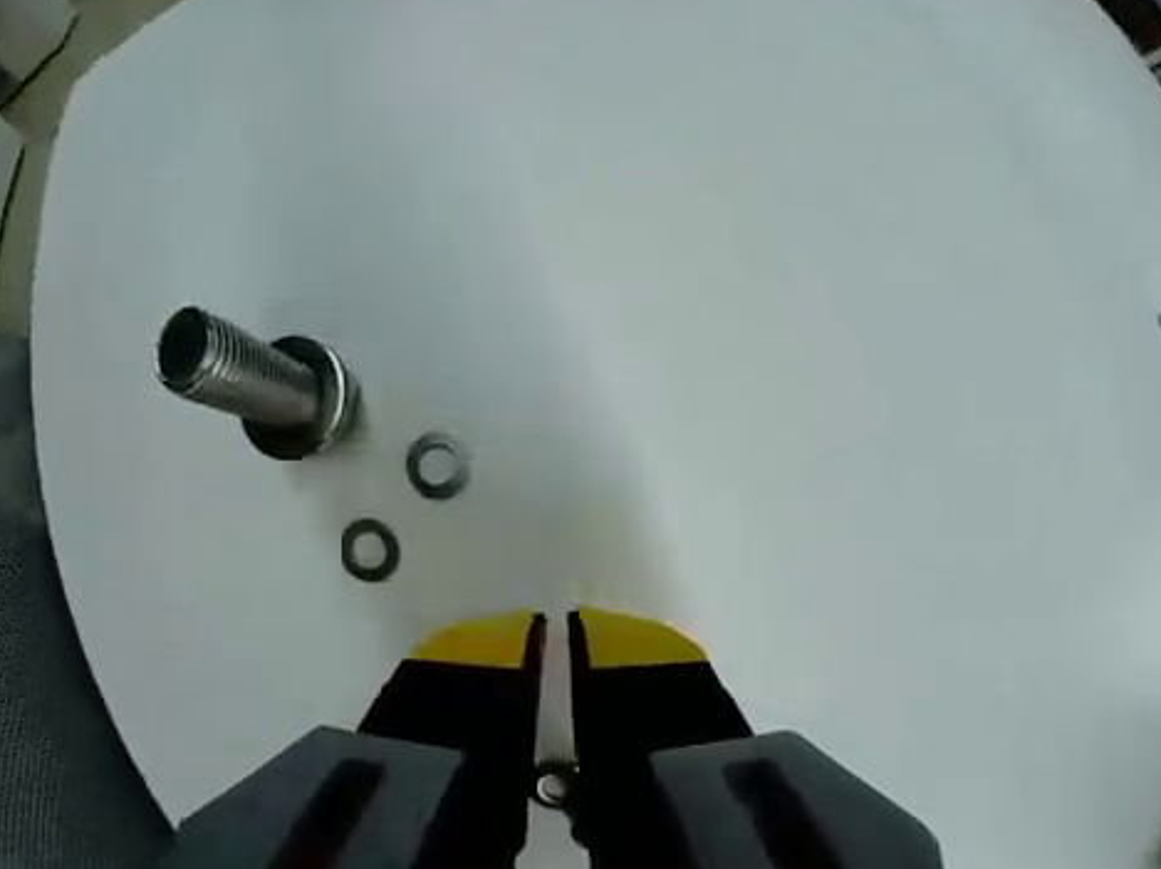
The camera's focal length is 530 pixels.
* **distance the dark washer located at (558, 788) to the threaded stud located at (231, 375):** 145mm
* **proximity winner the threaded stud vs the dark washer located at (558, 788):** the threaded stud
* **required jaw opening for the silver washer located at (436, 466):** 18mm
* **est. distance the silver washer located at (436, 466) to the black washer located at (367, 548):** 33mm
